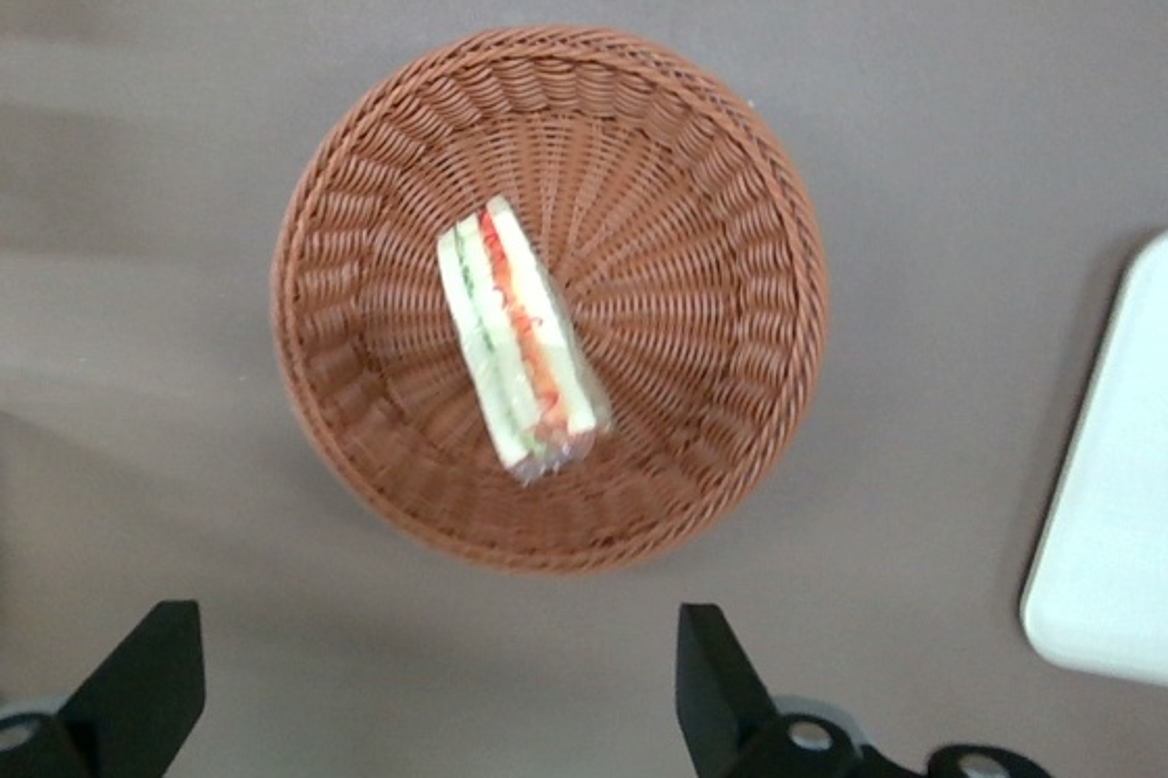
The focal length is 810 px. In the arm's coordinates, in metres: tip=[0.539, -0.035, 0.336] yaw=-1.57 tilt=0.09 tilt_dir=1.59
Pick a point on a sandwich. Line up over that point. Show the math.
Sandwich: at (518, 345)
Where the gripper would land: (519, 389)
Error right in the picture ≈ -0.002 m
Error up in the picture ≈ 0.018 m
Picture right, in the arm's axes = (cos(yaw), sin(yaw)) = (cos(-1.57), sin(-1.57)) = (0.001, -1.000)
Picture up, in the arm's axes = (-sin(yaw), cos(yaw)) = (1.000, 0.001)
Move = error right · picture right + error up · picture up = -0.002 · (0.001, -1.000) + 0.018 · (1.000, 0.001) = (0.018, 0.002) m
New position = tip + move = (0.539, -0.035) + (0.018, 0.002) = (0.557, -0.033) m
Length of the move = √(0.018² + 0.002²) = 0.018 m
Lined up before moving (within 0.02 m)? 0.018 < 0.02, so yes
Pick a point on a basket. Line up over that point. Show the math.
Basket: at (710, 199)
Where the gripper would land: (519, 389)
Error right in the picture ≈ 0.101 m
Error up in the picture ≈ 0.088 m
Picture right, in the arm's axes = (cos(yaw), sin(yaw)) = (cos(-1.57), sin(-1.57)) = (0.001, -1.000)
Picture up, in the arm's axes = (-sin(yaw), cos(yaw)) = (1.000, 0.001)
Move = error right · picture right + error up · picture up = 0.101 · (0.001, -1.000) + 0.088 · (1.000, 0.001) = (0.088, -0.101) m
New position = tip + move = (0.539, -0.035) + (0.088, -0.101) = (0.627, -0.136) m
Length of the move = √(0.088² + (-0.101)²) = 0.134 m
Lined up before moving (within 0.02 m)? 0.134 ≥ 0.02, so no
